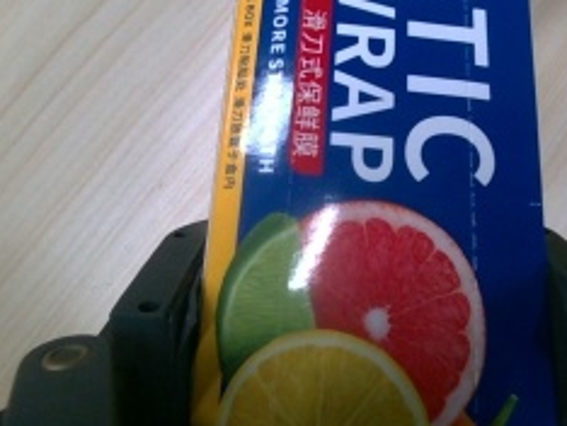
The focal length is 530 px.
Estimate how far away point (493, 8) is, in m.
0.099
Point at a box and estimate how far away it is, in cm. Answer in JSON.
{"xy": [374, 393], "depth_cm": 7.6}
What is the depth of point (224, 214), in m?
0.086
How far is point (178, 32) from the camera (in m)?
0.266
